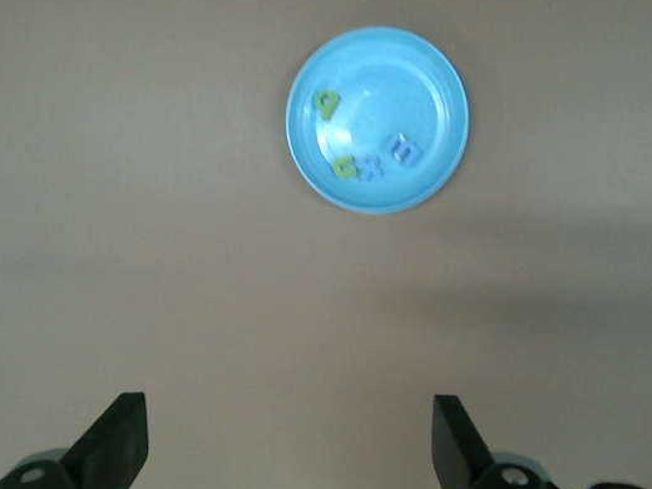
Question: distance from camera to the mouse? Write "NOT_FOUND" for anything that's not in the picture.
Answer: NOT_FOUND

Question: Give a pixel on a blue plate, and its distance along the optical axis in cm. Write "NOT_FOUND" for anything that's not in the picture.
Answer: (416, 70), 53.9 centimeters

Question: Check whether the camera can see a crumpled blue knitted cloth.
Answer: no

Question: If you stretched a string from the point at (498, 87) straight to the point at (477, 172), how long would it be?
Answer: Straight line: 9.7 centimeters.

